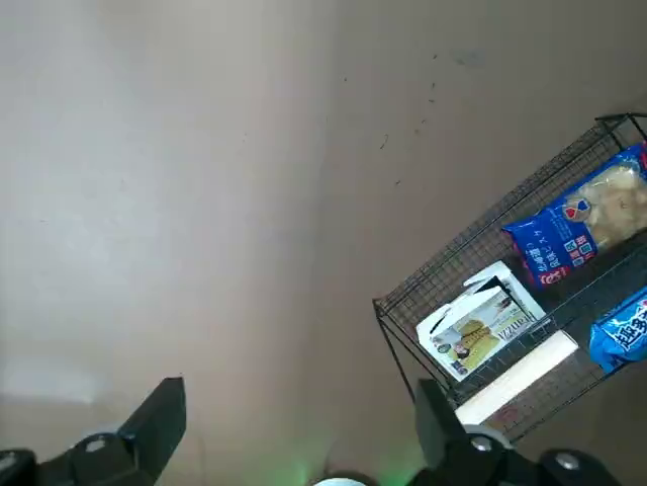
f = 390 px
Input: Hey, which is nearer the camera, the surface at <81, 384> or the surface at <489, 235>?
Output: The surface at <489, 235>.
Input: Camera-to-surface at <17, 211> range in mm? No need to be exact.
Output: 590 mm.
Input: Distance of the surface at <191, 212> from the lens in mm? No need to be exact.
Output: 577 mm.
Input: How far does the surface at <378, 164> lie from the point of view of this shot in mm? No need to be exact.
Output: 548 mm.
